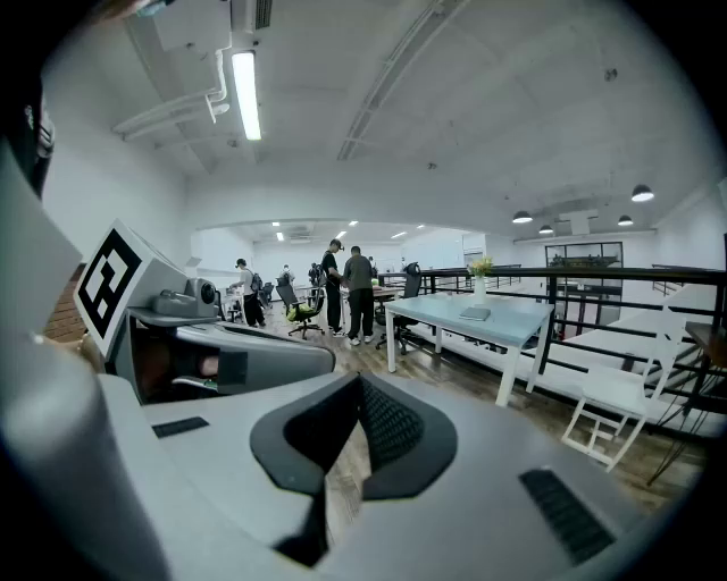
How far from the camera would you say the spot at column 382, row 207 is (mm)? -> Its depth is about 3607 mm.
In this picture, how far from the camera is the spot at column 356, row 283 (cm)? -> It's roughly 257 cm from the lens.
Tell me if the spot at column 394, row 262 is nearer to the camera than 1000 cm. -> Yes
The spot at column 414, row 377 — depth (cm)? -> Roughly 164 cm from the viewpoint.
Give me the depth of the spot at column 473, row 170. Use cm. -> 365 cm, roughly.
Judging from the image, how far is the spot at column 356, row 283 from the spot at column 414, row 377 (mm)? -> It comes to 1520 mm.
